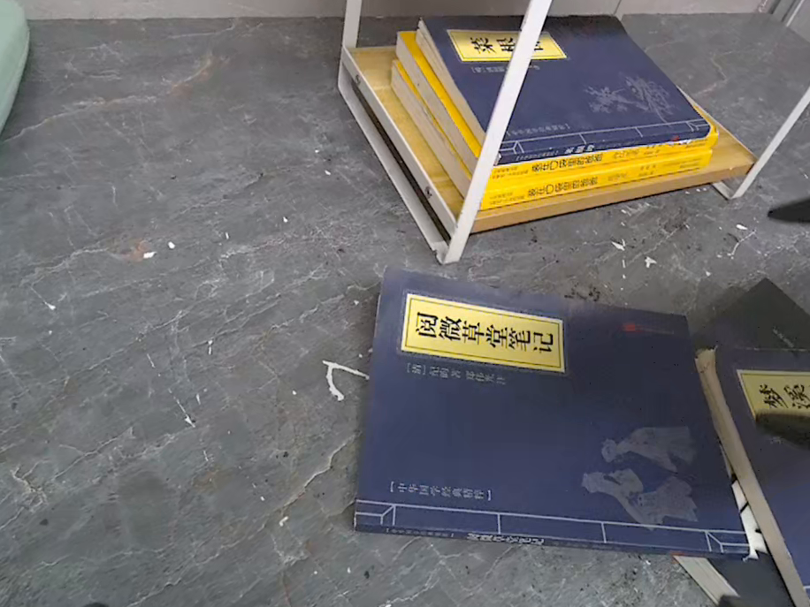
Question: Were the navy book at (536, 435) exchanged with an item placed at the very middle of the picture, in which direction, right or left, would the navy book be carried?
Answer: Left.

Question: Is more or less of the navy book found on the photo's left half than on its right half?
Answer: Less.

